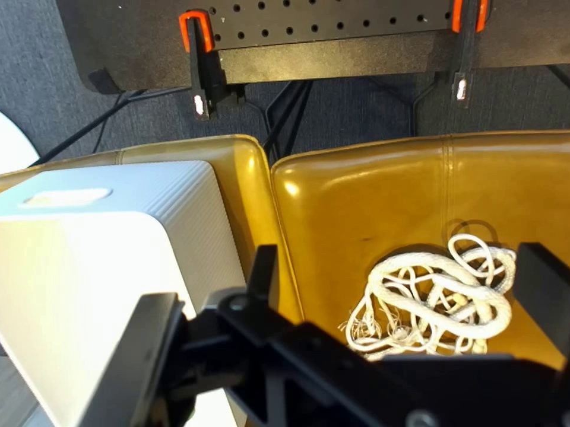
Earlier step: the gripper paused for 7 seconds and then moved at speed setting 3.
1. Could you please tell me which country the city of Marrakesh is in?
Morocco
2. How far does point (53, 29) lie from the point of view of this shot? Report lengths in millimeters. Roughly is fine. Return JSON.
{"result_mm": 1315}
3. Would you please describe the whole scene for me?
The view looks down on mustard-yellow, leather-like seats, with a tangled pale rope on one and a large white boxy object with a slot in its top on the left. A dark table edge holding a perforated black panel and black-and-orange clamps runs along the top, above a dark carpet. Black gripper parts fill the lower foreground.
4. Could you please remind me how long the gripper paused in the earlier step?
7 seconds
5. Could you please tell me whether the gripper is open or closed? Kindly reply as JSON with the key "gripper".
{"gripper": "open"}
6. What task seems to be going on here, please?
Probably picking up the rope
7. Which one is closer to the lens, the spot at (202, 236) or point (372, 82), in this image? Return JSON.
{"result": "spot at (202, 236)"}
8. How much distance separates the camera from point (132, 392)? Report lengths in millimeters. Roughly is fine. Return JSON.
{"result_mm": 86}
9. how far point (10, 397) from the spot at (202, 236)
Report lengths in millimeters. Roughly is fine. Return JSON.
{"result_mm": 1687}
